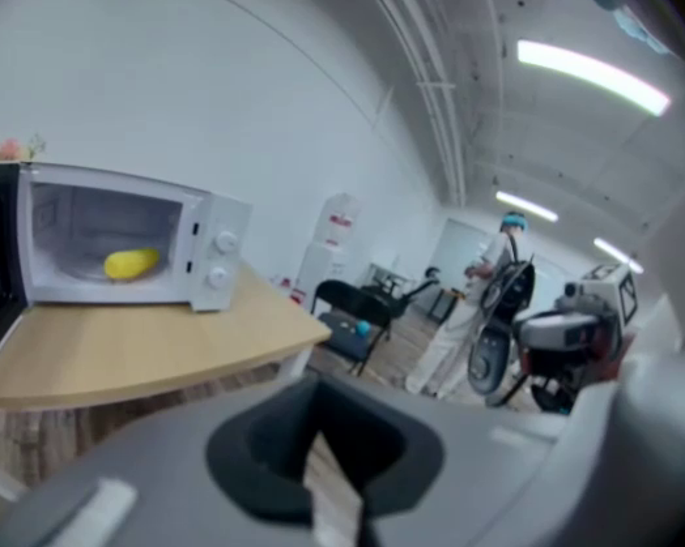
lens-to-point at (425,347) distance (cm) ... 273.3
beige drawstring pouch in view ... No
